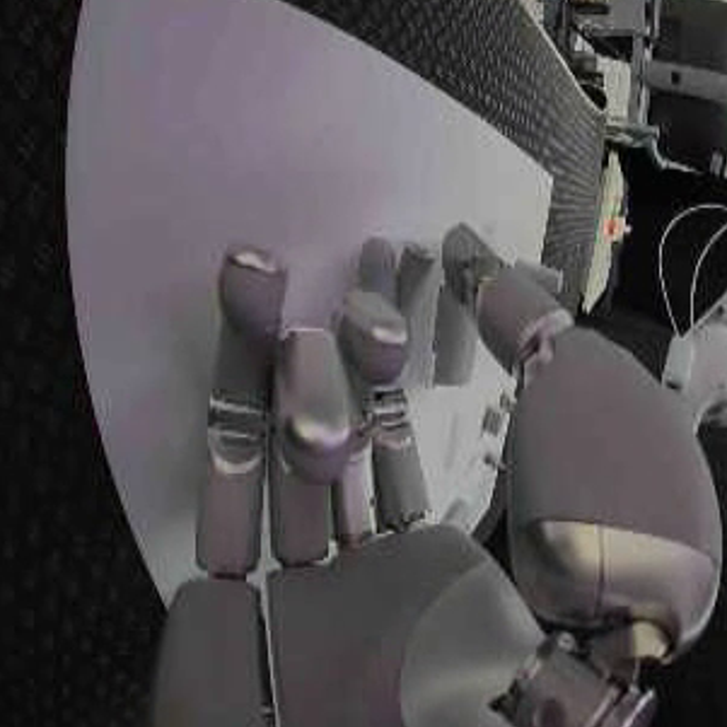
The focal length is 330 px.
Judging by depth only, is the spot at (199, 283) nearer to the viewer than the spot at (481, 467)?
yes
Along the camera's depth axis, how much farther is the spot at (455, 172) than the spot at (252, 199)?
6.8cm
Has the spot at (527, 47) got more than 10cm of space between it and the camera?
yes
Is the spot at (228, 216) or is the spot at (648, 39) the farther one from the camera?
the spot at (648, 39)
